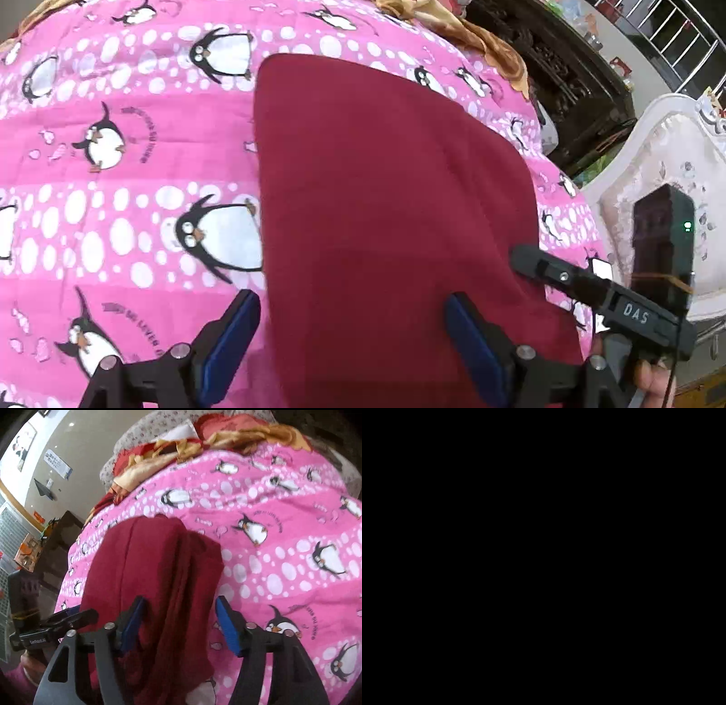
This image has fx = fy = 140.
Query: From the camera, how far is the surface at <149, 484>? Reply in plain English.
Result: That's 28.4 centimetres.
Query: How far apart are the surface at <232, 598> and the surface at <149, 484> in real space, point to point? Reply in plain English.
Result: Roughly 29.3 centimetres.
Query: What depth does the camera see the surface at <147, 646> at? Reply in plain English.
Result: Estimated at 9.8 centimetres.
Query: Please compare the surface at <137, 602> and the surface at <73, 509> and say which is nearer to the camera. Reply in plain English.
Result: Should be the surface at <137, 602>.
